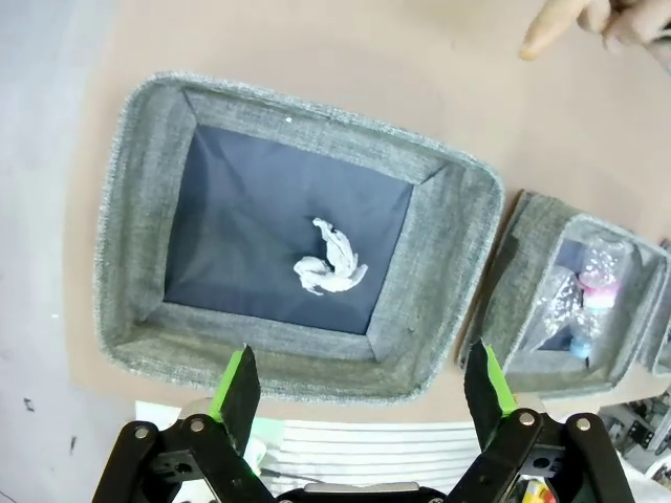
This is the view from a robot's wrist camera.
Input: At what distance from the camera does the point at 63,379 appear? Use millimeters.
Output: 1177
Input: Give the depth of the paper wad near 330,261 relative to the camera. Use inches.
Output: 13.7
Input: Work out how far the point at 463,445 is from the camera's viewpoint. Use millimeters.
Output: 708
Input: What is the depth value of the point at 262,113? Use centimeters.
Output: 29.0
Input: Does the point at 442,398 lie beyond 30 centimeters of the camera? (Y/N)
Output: Y
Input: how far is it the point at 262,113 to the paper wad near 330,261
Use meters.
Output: 0.144
